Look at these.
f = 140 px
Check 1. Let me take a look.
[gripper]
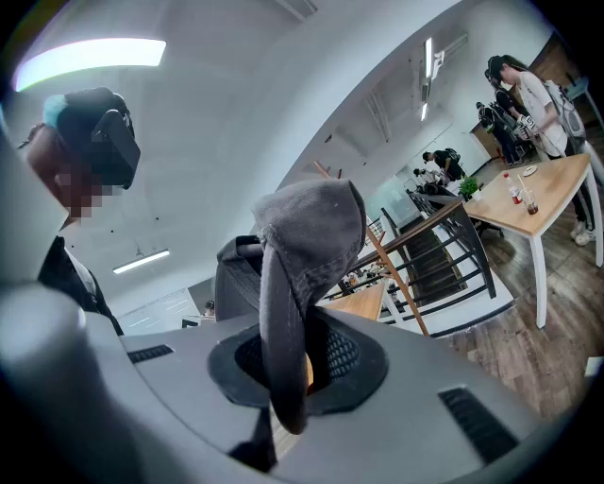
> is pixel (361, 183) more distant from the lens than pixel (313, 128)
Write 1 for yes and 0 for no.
1
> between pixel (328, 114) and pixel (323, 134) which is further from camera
Ranking pixel (328, 114) and pixel (323, 134) by depth, the farther comes out as pixel (323, 134).
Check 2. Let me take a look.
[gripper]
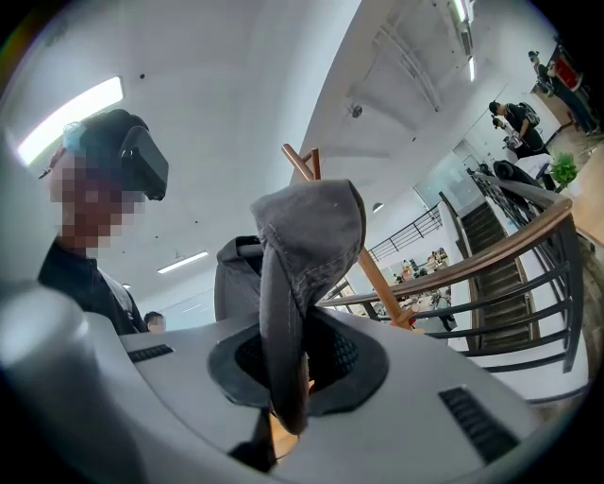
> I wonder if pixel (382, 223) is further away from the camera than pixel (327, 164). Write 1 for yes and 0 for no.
1
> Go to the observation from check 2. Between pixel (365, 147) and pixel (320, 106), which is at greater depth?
From the camera's viewpoint, the farther of pixel (365, 147) and pixel (320, 106) is pixel (365, 147).
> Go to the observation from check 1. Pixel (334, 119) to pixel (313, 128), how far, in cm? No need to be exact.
The Euclidean distance from pixel (334, 119) to pixel (313, 128) measures 19cm.
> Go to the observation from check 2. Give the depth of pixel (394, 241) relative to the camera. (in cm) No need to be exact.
Pixel (394, 241) is at a depth of 529cm.
